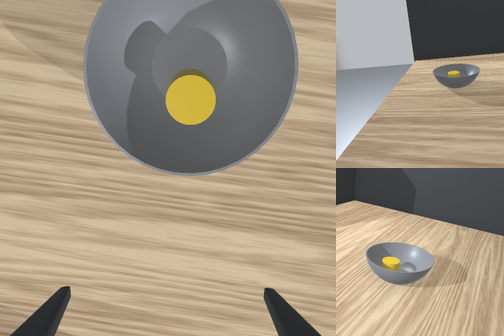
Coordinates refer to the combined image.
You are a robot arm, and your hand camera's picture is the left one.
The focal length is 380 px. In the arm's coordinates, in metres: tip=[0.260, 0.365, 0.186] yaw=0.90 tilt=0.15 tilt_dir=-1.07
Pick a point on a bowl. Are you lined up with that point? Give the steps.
Bowl: at (177, 43)
Going straight down, the gripper lands at: (184, 104)
Offset right in the image ~ -0.009 m
Offset up in the image ~ 0.054 m
Image right, in the arm's axes = (cos(yaw), sin(yaw)) = (cos(0.90), sin(0.90)) = (0.622, 0.783)
Image up, in the arm's axes = (-sin(yaw), cos(yaw)) = (-0.783, 0.622)
Move = offset right * image right + offset up * image up = -0.009 * (0.622, 0.783) + 0.054 * (-0.783, 0.622) = (-0.048, 0.027) m
Target = tip + move = (0.260, 0.365) + (-0.048, 0.027) = (0.212, 0.392) m
Length of the move = sqrt((-0.048)**2 + 0.027**2) = 0.055 m
Lined up (within 0.02 m)? 0.055 >= 0.02, so no
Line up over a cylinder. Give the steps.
Cylinder: at (190, 97)
Going straight down, the gripper lands at: (184, 104)
Offset right in the image ~ 0.006 m
Offset up in the image ~ 0.007 m
Image right, in the arm's axes = (cos(yaw), sin(yaw)) = (cos(0.90), sin(0.90)) = (0.622, 0.783)
Image up, in the arm's axes = (-sin(yaw), cos(yaw)) = (-0.783, 0.622)
Move = offset right * image right + offset up * image up = 0.006 * (0.622, 0.783) + 0.007 * (-0.783, 0.622) = (-0.002, 0.009) m
Target = tip + move = (0.260, 0.365) + (-0.002, 0.009) = (0.258, 0.374) m
Length of the move = sqrt((-0.002)**2 + 0.009**2) = 0.009 m
Lined up to begin with (within 0.02 m)? 0.009 < 0.02, so yes
